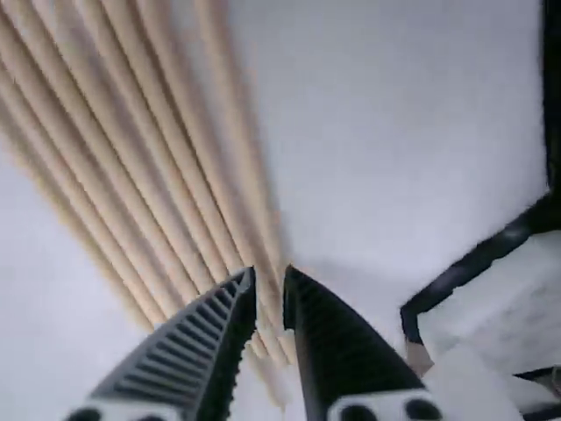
- pixel 14,239 vs pixel 346,125 nearer: pixel 346,125
- deeper of pixel 328,224 and pixel 41,399: pixel 41,399
- closer to camera (pixel 312,49 vs pixel 57,308): pixel 312,49
- Euclidean pixel 57,308–pixel 312,49: 144 mm
- 3D dist pixel 346,125 to pixel 458,164: 41 mm
